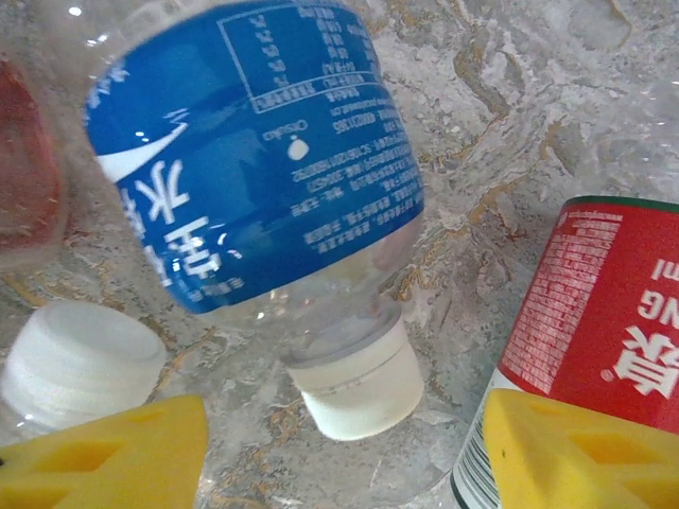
Query: Counting the loose white cap at pixel 80,356 and the red-labelled bottle at pixel 610,306, how many lie further left in the image than the red-labelled bottle at pixel 610,306: none or one?
Options: none | one
Result: one
Query: Tapping the red-labelled bottle at pixel 610,306 on its left side as the camera sees it: will that move the red-labelled bottle at pixel 610,306 away from the loose white cap at pixel 80,356?
Options: yes | no
Result: yes
